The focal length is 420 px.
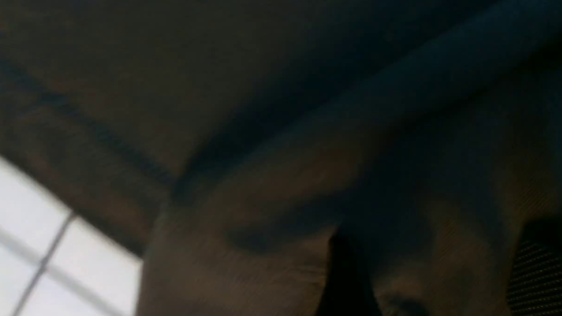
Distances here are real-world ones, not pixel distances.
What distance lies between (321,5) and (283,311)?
94 millimetres

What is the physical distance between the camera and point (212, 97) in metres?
0.130

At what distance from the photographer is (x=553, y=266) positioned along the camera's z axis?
102mm

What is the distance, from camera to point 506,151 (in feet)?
0.417

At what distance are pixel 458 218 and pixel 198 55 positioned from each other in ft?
0.307

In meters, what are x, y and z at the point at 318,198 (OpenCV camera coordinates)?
(0.012, 0.013, 0.130)

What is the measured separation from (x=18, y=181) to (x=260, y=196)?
8.1 centimetres

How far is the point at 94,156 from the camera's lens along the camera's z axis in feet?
0.441

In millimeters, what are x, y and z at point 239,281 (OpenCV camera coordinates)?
(-13, 39, 134)

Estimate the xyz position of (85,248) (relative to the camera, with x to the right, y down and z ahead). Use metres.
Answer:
(-0.065, 0.030, 0.139)

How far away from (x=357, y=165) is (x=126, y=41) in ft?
0.261

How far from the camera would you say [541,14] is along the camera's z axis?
11.6 centimetres

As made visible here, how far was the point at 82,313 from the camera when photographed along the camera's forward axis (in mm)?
142

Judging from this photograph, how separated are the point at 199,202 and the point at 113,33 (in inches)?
2.28

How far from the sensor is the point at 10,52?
133mm

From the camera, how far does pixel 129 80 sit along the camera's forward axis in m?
0.130

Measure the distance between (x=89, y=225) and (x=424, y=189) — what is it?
10.8cm

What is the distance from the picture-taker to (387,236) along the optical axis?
13.2cm
